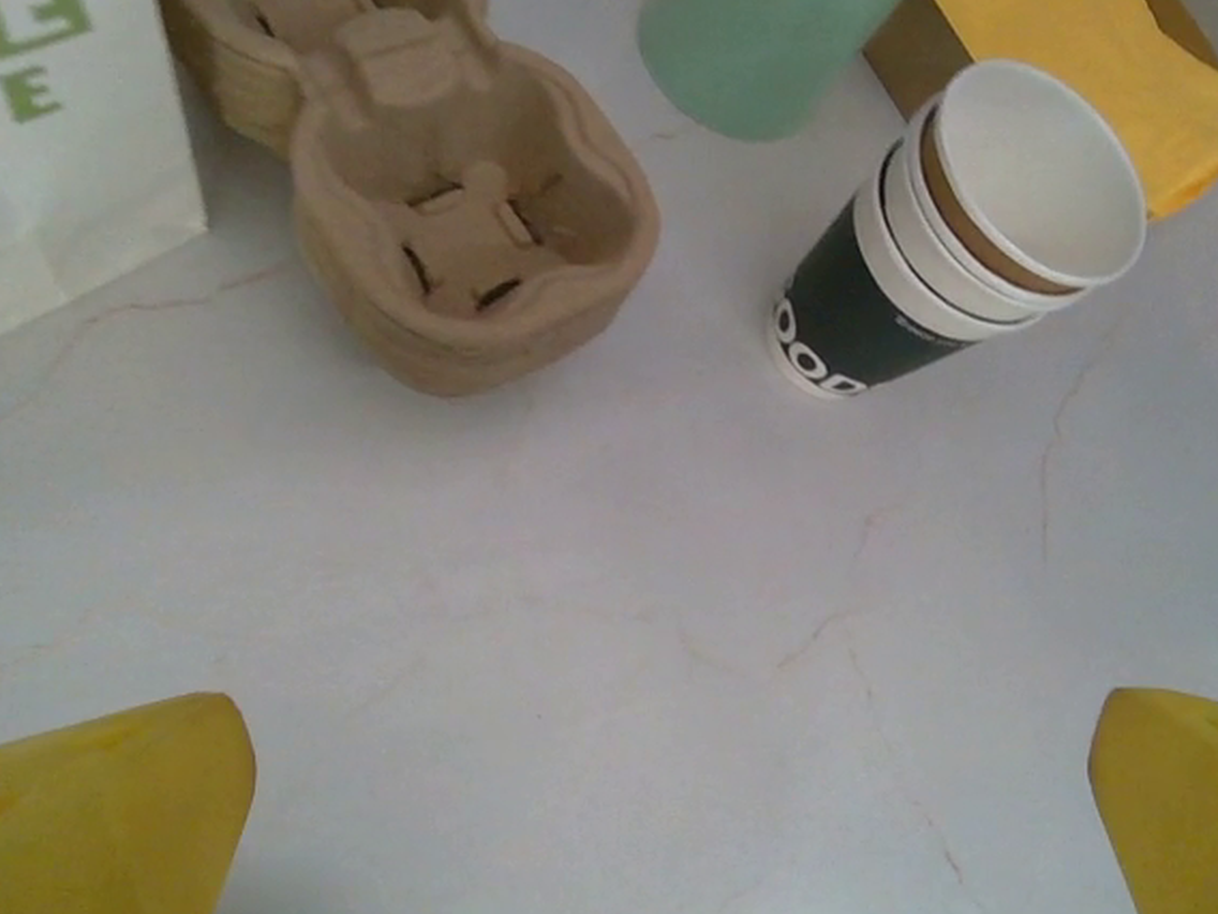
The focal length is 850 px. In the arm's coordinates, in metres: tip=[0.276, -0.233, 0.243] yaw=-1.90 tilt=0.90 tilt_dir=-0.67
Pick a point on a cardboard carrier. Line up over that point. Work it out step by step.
Cardboard carrier: pixel (427, 230)
Going straight down, the gripper lands at: (416, 756)
Error right in the picture ≈ -0.019 m
Error up in the picture ≈ 0.175 m
Picture right, in the arm's axes = (cos(yaw), sin(yaw)) = (cos(-1.90), sin(-1.90)) = (-0.323, -0.946)
Picture up, in the arm's axes = (-sin(yaw), cos(yaw)) = (0.946, -0.323)
Move = error right × picture right + error up × picture up = -0.019 × (-0.323, -0.946) + 0.175 × (0.946, -0.323) = (0.172, -0.039) m
Goal = tip + move = (0.276, -0.233) + (0.172, -0.039) = (0.448, -0.272) m
Length of the move = √(0.172² + (-0.039)²) = 0.176 m
Already lined up (within 0.02 m)? 0.176 ≥ 0.02, so no
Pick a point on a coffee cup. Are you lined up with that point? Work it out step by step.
Coffee cup: pixel (976, 230)
Going straight down, the gripper lands at: (416, 756)
Error right in the picture ≈ 0.141 m
Error up in the picture ≈ 0.154 m
Picture right, in the arm's axes = (cos(yaw), sin(yaw)) = (cos(-1.90), sin(-1.90)) = (-0.323, -0.946)
Picture up, in the arm's axes = (-sin(yaw), cos(yaw)) = (0.946, -0.323)
Move = error right × picture right + error up × picture up = 0.141 × (-0.323, -0.946) + 0.154 × (0.946, -0.323) = (0.100, -0.183) m
Goal = tip + move = (0.276, -0.233) + (0.100, -0.183) = (0.376, -0.416) m
Length of the move = √(0.100² + (-0.183)²) = 0.209 m
Lined up (within 0.02 m)? 0.209 ≥ 0.02, so no
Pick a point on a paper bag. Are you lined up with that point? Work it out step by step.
Paper bag: pixel (56, 104)
Going straight down, the gripper lands at: (416, 756)
Error right in the picture ≈ -0.120 m
Error up in the picture ≈ 0.159 m
Picture right, in the arm's axes = (cos(yaw), sin(yaw)) = (cos(-1.90), sin(-1.90)) = (-0.323, -0.946)
Picture up, in the arm's axes = (-sin(yaw), cos(yaw)) = (0.946, -0.323)
Move = error right × picture right + error up × picture up = -0.120 × (-0.323, -0.946) + 0.159 × (0.946, -0.323) = (0.189, 0.062) m
Goal = tip + move = (0.276, -0.233) + (0.189, 0.062) = (0.465, -0.171) m
Length of the move = √(0.189² + 0.062²) = 0.199 m
Lined up (within 0.02 m)? 0.199 ≥ 0.02, so no
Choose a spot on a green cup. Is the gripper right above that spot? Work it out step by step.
Green cup: pixel (783, 5)
Going straight down, the gripper lands at: (416, 756)
Error right in the picture ≈ 0.113 m
Error up in the picture ≈ 0.297 m
Picture right, in the arm's axes = (cos(yaw), sin(yaw)) = (cos(-1.90), sin(-1.90)) = (-0.323, -0.946)
Picture up, in the arm's axes = (-sin(yaw), cos(yaw)) = (0.946, -0.323)
Move = error right × picture right + error up × picture up = 0.113 × (-0.323, -0.946) + 0.297 × (0.946, -0.323) = (0.244, -0.203) m
Goal = tip + move = (0.276, -0.233) + (0.244, -0.203) = (0.520, -0.436) m
Length of the move = √(0.244² + (-0.203)²) = 0.317 m
Lined up (within 0.02 m)? 0.317 ≥ 0.02, so no
